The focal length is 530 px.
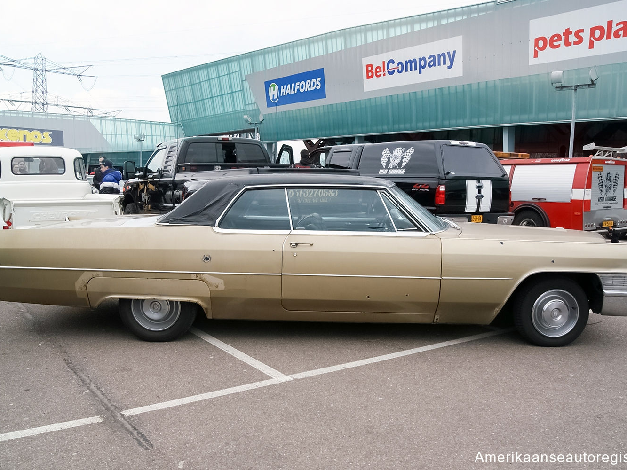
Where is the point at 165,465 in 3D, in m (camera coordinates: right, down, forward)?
(-0.77, 1.20, 2.74)

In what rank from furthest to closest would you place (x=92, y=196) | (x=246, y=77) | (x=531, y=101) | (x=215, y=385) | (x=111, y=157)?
(x=111, y=157), (x=246, y=77), (x=531, y=101), (x=92, y=196), (x=215, y=385)

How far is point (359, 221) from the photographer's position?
460cm

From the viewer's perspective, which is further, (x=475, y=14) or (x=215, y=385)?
(x=475, y=14)

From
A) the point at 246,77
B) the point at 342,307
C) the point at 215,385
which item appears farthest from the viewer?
the point at 246,77

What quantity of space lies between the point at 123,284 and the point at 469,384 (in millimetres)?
2873

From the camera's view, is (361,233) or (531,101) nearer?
(361,233)

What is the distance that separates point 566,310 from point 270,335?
261 cm

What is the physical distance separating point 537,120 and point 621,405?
23637mm

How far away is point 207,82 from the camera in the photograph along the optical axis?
45.9 metres

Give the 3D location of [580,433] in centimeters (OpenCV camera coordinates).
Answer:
(157, 117, 308)

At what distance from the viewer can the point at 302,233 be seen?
446 cm

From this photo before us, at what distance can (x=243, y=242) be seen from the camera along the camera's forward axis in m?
4.41

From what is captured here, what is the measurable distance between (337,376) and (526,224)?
27.2 feet

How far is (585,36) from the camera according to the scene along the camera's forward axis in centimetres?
2126

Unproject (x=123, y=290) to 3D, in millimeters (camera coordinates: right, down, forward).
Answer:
(-1598, 469, 4426)

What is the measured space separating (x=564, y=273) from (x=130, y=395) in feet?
11.8

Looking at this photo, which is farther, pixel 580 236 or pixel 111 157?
pixel 111 157

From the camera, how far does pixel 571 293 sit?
4473 millimetres

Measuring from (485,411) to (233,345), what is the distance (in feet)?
7.16

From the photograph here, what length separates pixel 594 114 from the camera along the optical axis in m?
22.5

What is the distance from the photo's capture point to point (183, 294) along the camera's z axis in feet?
14.4

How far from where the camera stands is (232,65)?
4231 cm
